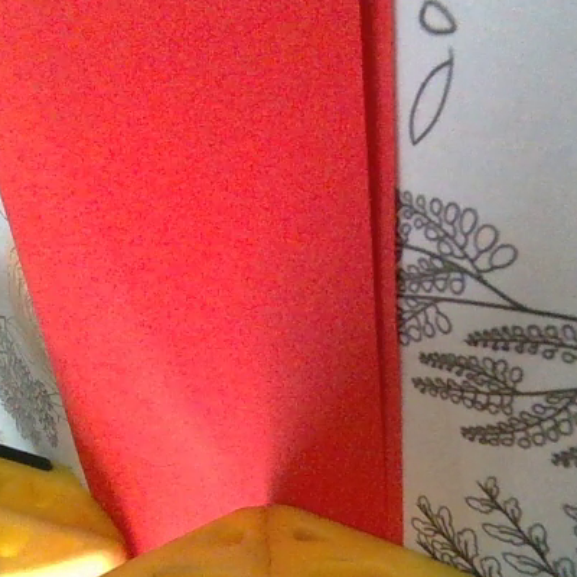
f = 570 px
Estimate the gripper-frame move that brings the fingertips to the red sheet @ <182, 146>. left by 1.3 centimetres, then up by 6.1 centimetres, then forward by 0.9 centimetres
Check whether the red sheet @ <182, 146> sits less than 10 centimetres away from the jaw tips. yep
